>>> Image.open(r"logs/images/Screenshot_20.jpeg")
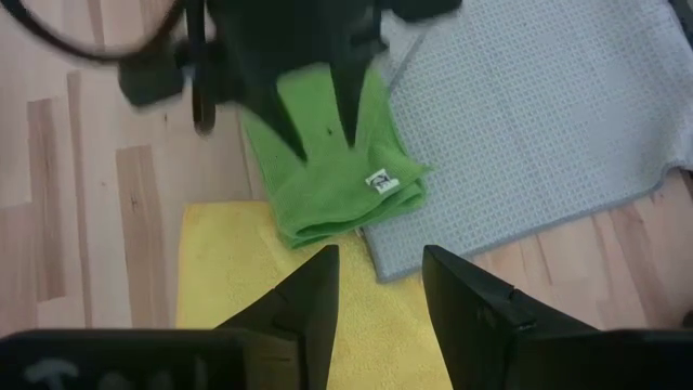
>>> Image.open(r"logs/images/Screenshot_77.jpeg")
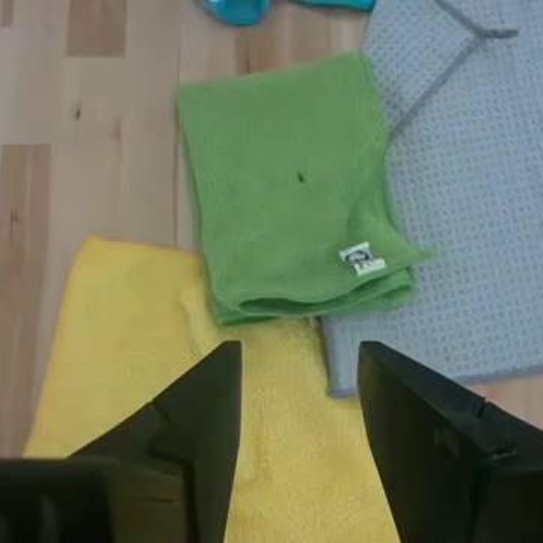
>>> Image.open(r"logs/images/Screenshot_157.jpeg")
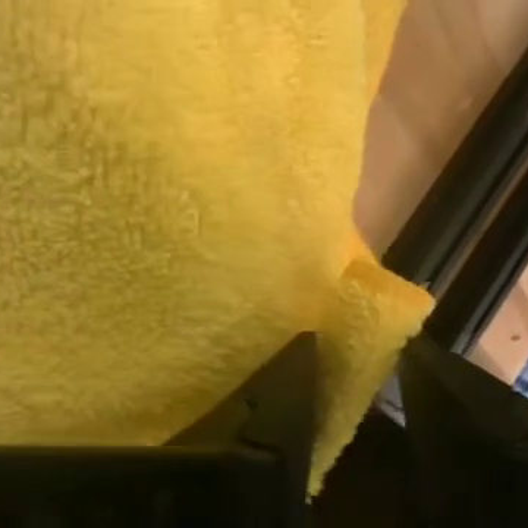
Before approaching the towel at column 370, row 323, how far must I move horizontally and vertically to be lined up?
0.002 metres right, 0.008 metres up
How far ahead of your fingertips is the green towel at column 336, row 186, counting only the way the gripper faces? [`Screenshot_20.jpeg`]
0.208 metres
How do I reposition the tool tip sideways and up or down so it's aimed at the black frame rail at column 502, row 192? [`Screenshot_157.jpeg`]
0.076 metres right, 0.011 metres up
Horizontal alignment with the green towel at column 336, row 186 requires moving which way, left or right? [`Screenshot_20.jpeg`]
left
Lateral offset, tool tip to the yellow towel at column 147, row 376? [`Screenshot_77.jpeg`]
0.084 metres left
